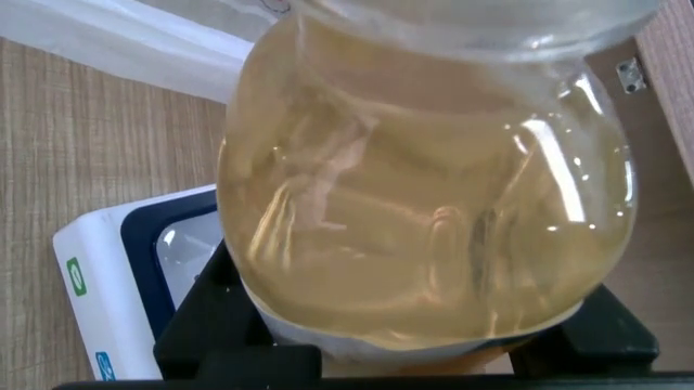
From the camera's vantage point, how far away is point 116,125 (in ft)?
0.72
